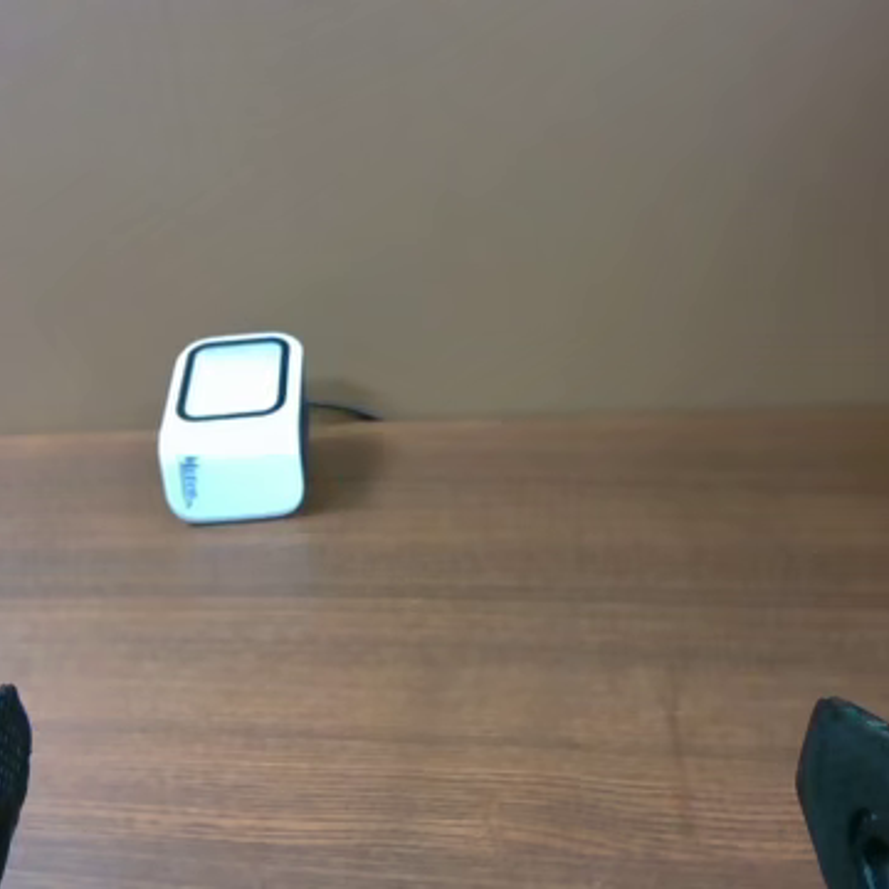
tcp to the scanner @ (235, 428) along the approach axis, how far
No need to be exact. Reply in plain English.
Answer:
Moving straight along its axis, the tool tip reaches the level of the scanner @ (235, 428) after 0.39 m.
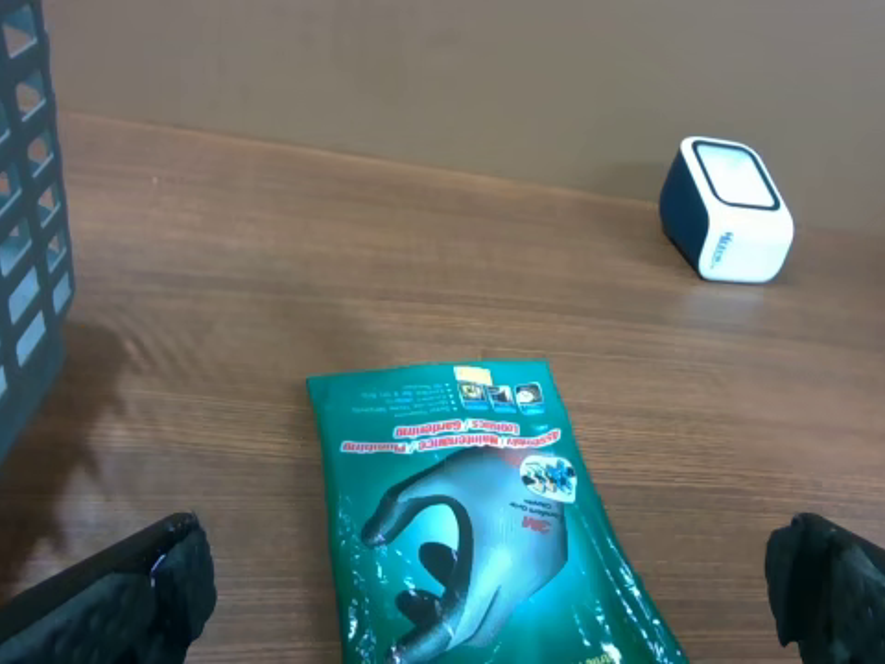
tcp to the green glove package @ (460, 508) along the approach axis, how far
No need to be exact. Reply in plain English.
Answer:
Moving straight along its axis, the tool tip reaches the level of the green glove package @ (460, 508) after 0.14 m.
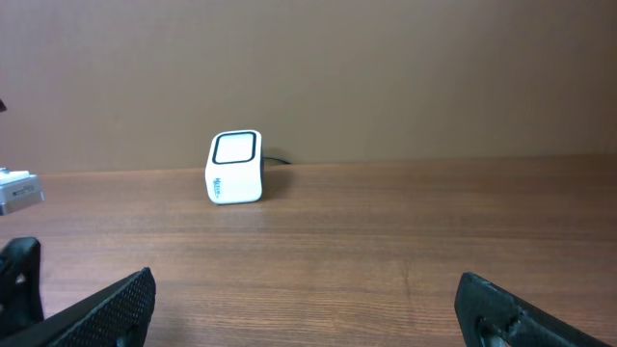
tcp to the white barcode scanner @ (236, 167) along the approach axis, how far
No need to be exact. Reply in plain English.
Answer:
Moving straight along its axis, the tool tip reaches the level of the white barcode scanner @ (236, 167) after 0.39 m.
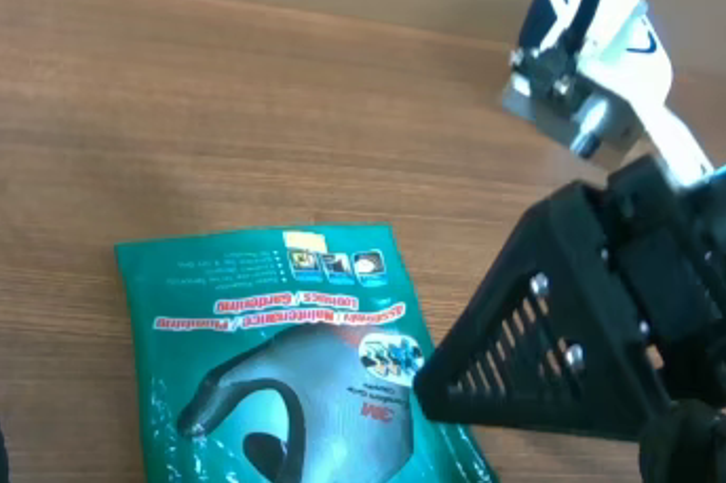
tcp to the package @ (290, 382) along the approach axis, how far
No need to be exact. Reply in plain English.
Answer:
Moving straight along its axis, the tool tip reaches the level of the package @ (290, 382) after 0.14 m.
